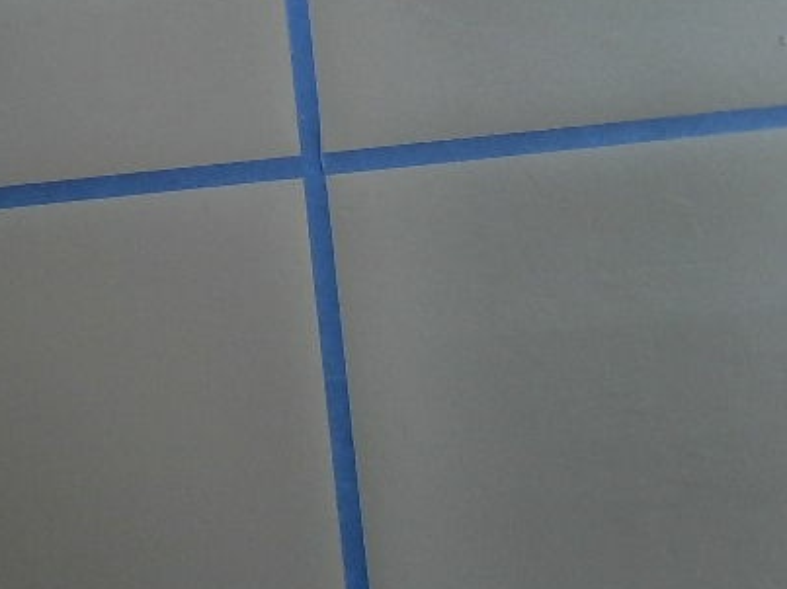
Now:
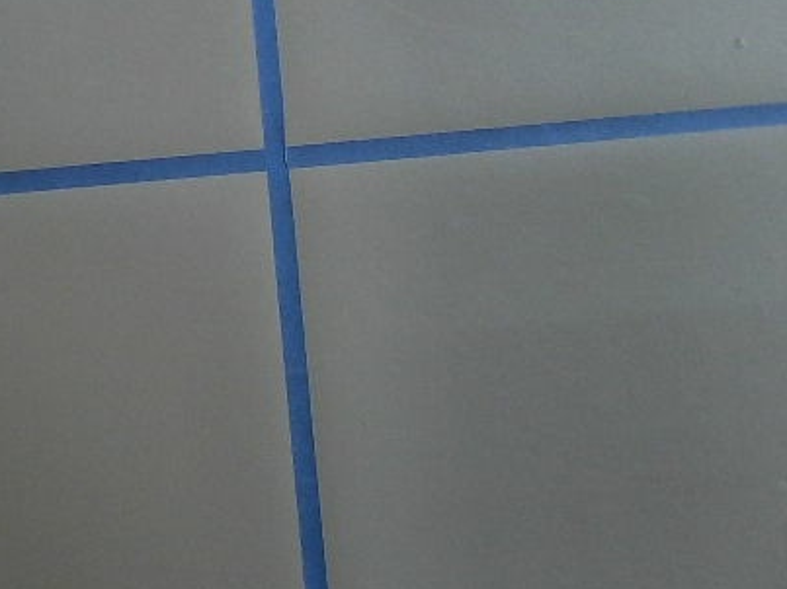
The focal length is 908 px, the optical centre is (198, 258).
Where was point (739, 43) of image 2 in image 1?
[783, 41]
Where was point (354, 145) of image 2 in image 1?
[391, 150]
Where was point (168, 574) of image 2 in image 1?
[209, 583]
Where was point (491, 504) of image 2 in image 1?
[534, 511]
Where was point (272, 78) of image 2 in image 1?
[307, 85]
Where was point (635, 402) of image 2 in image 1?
[682, 408]
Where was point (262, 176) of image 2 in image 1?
[299, 183]
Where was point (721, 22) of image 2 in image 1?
[764, 20]
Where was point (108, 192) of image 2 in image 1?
[144, 201]
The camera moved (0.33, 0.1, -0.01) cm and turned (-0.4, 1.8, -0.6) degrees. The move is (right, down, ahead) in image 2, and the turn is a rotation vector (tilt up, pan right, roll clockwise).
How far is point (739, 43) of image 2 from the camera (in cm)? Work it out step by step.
Match in image 1: (783, 41)
Lens distortion: small
Corrected for the turn = (783, 41) rotated by (0.4, -1.8, 0.6) degrees = (747, 44)
Shift in x = 747 - 739 = 8 px, too small to triangulate
Depth ≈ 39.5 cm
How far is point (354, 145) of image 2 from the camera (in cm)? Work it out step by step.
Match in image 1: (391, 150)
Lens distortion: small
Corrected for the turn = (391, 150) rotated by (0.4, -1.8, 0.6) degrees = (363, 146)
Shift in x = 363 - 354 = 9 px, too small to triangulate
Depth ≈ 39.7 cm
